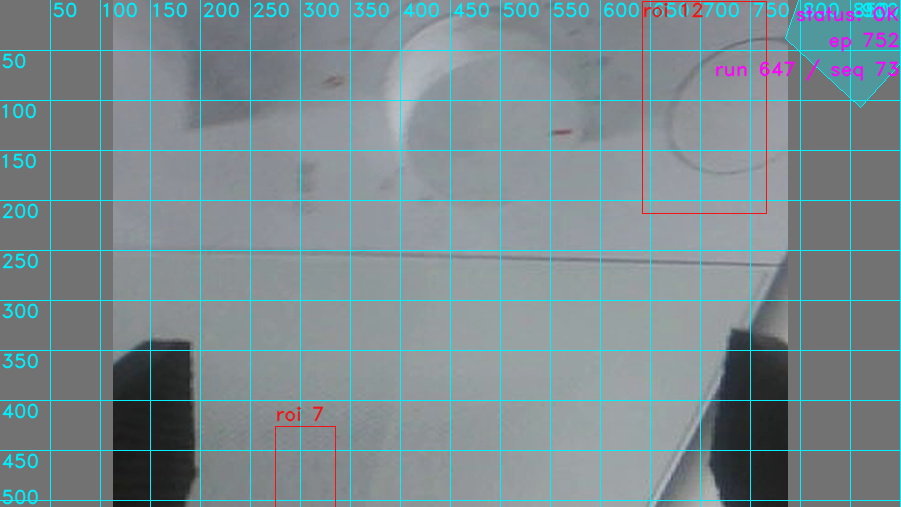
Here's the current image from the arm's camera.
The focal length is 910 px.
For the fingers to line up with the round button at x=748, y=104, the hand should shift 0.067 meters to the right.
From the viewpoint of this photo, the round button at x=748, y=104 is 0.202 meters away.
